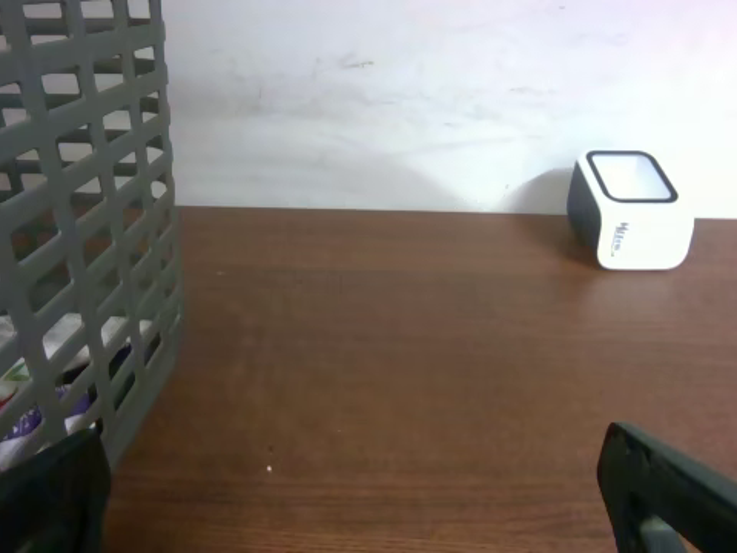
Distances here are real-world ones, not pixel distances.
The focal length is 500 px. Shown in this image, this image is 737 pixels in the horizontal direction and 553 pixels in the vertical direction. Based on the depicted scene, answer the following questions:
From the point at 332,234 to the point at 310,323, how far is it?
17.5cm

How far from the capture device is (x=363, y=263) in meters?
0.516

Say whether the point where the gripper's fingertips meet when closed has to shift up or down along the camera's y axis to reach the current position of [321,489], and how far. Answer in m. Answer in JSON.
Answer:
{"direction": "down", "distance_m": 0.089}

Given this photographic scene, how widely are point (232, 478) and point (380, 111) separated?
43.2 centimetres

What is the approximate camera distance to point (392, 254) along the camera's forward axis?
533 mm

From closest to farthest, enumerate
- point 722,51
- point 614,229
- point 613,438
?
point 613,438
point 614,229
point 722,51

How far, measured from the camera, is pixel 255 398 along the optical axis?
34.7cm

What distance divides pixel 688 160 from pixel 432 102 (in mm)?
309

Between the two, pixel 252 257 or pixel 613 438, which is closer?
pixel 613 438

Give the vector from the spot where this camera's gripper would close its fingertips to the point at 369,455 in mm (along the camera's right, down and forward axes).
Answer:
(4, 77, 212)

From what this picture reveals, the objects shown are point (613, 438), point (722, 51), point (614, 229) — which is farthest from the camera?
point (722, 51)

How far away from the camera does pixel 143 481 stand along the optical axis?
288 millimetres

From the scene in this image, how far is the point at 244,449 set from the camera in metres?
0.310

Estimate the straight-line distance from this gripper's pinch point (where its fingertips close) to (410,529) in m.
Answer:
0.200

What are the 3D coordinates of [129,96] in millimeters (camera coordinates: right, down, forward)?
(-115, -87, 236)

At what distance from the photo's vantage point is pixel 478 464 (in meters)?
0.303

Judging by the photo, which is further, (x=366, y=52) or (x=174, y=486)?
(x=366, y=52)

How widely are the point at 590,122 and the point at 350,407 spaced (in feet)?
1.445

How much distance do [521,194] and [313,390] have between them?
0.394 metres

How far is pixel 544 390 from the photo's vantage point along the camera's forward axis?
14.08 inches

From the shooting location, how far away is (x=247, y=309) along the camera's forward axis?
441 mm

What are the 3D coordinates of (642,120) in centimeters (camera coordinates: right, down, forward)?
(31.0, -17.6, 56.8)

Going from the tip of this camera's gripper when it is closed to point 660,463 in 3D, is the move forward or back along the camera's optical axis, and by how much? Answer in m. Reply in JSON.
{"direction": "back", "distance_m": 0.017}

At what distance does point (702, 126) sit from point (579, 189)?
0.557 feet

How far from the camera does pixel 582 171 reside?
1.733 feet

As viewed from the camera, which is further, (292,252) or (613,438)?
(292,252)

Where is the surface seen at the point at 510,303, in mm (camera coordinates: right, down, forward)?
(128, 24, 456)
